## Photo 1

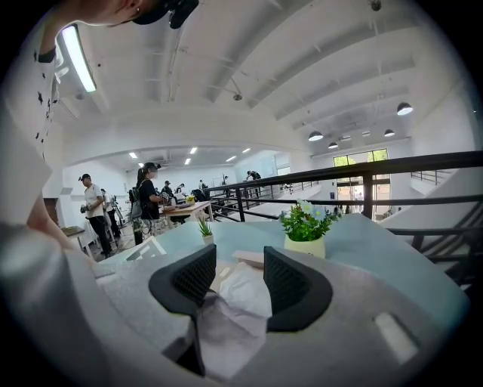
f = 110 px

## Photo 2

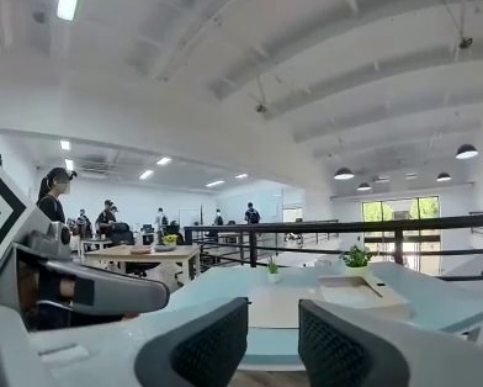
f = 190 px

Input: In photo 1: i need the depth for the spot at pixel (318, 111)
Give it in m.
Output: 3.71 metres
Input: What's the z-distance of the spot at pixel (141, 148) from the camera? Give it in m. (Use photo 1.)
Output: 2.13 metres
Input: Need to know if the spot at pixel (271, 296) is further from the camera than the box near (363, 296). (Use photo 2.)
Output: yep
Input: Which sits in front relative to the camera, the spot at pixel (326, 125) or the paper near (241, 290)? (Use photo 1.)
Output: the paper near (241, 290)
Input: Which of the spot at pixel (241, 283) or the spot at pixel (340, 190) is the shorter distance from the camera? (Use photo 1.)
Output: the spot at pixel (241, 283)
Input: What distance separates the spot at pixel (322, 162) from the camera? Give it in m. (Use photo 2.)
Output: 6.73 metres
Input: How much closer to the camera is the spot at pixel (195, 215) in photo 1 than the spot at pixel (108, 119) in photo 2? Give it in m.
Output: 0.92 metres
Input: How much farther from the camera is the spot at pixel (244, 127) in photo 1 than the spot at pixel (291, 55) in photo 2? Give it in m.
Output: 1.16 metres
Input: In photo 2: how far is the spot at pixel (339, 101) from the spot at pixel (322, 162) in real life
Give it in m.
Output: 3.12 metres
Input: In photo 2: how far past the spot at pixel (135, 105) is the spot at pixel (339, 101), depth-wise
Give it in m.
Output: 1.05 metres
